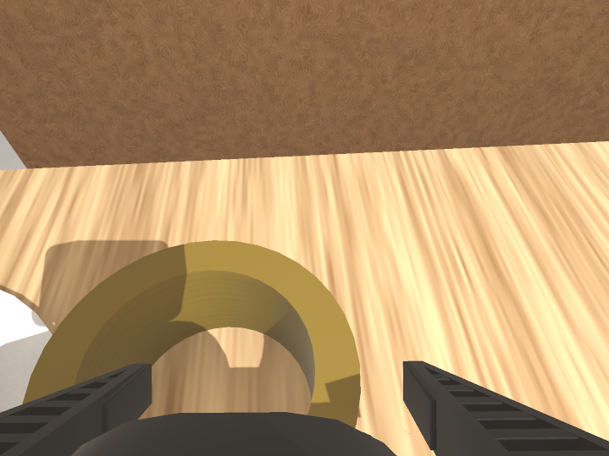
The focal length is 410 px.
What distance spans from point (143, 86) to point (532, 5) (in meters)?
0.56

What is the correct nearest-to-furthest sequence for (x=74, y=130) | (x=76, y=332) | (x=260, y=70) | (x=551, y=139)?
(x=76, y=332) → (x=260, y=70) → (x=74, y=130) → (x=551, y=139)

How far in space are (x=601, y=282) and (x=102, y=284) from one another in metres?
0.23

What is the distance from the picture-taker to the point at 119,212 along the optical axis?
0.24 meters

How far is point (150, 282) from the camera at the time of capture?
0.15m

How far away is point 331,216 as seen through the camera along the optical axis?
0.24 m

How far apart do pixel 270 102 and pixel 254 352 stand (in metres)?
0.52

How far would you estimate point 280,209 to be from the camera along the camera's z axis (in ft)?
0.79

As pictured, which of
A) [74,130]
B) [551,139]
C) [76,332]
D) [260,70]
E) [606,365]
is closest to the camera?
[76,332]

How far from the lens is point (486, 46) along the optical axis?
595 millimetres

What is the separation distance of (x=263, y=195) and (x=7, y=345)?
14.3cm

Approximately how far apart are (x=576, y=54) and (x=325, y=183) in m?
0.58

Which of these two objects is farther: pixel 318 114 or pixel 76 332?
pixel 318 114

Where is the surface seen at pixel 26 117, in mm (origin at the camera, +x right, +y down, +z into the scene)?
(-426, -170, 629)

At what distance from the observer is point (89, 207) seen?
0.790 ft

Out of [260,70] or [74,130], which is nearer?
[260,70]

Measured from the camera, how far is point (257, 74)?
602 mm

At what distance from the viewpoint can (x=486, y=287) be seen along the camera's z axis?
0.21 m

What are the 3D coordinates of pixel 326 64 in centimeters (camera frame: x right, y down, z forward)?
(3.2, -23.9, 59.9)

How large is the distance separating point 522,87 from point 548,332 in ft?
1.92

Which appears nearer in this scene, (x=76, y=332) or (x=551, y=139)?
(x=76, y=332)

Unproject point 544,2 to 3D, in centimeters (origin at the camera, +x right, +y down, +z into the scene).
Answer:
(32.3, -30.4, 55.3)

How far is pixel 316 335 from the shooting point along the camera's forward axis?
5.48 inches
